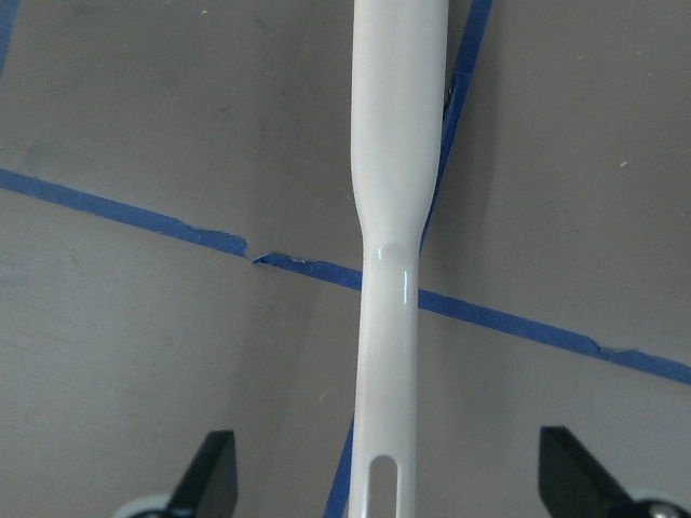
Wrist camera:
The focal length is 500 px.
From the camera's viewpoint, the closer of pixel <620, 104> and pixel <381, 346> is pixel <381, 346>.
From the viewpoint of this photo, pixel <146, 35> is 25.8 centimetres away.
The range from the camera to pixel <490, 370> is 26.3 centimetres.
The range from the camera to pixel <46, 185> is 26.4 centimetres.
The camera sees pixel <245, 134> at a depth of 26.0 centimetres.
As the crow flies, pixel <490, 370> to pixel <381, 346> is 9.2 centimetres.
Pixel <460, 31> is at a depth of 25.3 centimetres.
